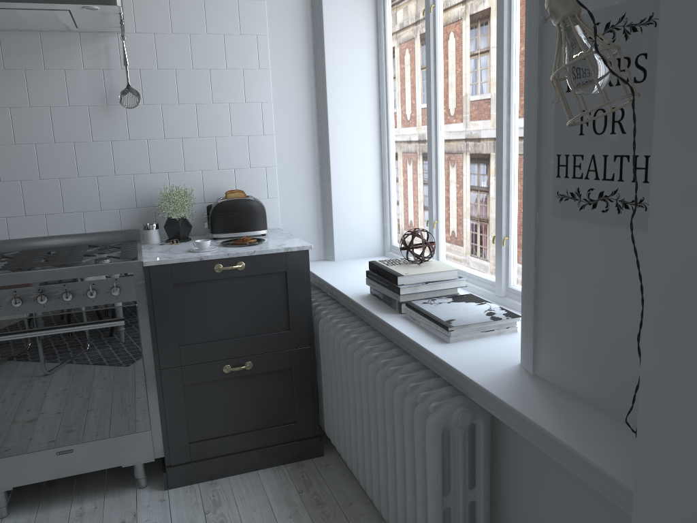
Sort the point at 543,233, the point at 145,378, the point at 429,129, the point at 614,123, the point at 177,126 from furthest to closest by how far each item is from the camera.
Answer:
the point at 177,126, the point at 429,129, the point at 145,378, the point at 543,233, the point at 614,123

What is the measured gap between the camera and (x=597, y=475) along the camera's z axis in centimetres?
126

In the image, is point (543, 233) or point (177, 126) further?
point (177, 126)

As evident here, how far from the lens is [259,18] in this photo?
10.1ft

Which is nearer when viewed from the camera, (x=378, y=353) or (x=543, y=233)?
(x=543, y=233)

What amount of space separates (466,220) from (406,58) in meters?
0.95

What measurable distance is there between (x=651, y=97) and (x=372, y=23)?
88.4 inches

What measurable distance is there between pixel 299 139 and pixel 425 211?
80cm

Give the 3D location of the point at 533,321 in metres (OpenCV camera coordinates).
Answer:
(0.50, 0.16, 1.62)

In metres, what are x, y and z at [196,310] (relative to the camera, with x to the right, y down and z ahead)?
(-0.66, 0.21, 2.61)

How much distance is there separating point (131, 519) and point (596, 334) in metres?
2.02

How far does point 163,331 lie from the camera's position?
8.41ft

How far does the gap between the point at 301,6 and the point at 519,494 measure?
2.53m

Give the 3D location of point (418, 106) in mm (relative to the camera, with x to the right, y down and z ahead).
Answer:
(339, -751, 2929)

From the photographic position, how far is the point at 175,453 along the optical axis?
2673 mm

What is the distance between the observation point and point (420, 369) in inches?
81.3

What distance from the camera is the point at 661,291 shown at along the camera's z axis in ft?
2.93

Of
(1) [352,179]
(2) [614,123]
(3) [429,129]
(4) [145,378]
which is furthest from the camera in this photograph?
(1) [352,179]

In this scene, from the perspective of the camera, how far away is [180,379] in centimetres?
262

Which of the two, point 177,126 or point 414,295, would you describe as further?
point 177,126

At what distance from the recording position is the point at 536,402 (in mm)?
1483

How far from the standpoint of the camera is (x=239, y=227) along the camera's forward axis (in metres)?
2.98

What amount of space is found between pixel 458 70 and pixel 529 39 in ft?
3.44
